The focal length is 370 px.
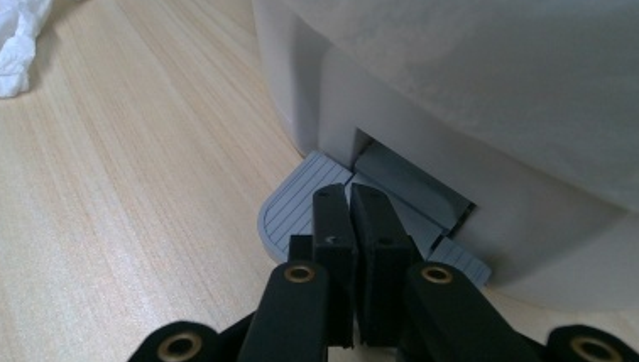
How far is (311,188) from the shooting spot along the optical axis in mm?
101

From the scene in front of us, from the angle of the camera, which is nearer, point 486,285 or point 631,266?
point 631,266

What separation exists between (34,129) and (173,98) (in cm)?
5.5

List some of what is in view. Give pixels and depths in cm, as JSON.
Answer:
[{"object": "grey foot pedal", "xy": [289, 208], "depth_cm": 9.8}]

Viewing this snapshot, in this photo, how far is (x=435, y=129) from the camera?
85 mm

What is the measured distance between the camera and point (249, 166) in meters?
0.14

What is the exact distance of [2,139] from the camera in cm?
13.9

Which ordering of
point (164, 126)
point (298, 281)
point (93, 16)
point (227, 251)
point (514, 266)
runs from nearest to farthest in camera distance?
point (298, 281) < point (514, 266) < point (227, 251) < point (164, 126) < point (93, 16)

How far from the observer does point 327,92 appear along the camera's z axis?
10.1 cm

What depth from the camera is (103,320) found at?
108mm

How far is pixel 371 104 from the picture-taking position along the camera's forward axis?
0.303 ft

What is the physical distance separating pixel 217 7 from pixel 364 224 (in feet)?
0.52

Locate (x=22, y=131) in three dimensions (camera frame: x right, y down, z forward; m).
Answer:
(-0.118, -0.020, 0.142)

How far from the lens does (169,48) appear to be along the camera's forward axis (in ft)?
0.56

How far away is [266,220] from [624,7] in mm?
80

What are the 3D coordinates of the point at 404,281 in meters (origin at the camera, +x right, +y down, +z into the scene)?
(0.016, 0.019, 0.069)

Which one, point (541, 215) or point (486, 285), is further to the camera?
point (486, 285)

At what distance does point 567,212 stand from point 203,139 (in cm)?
12.1
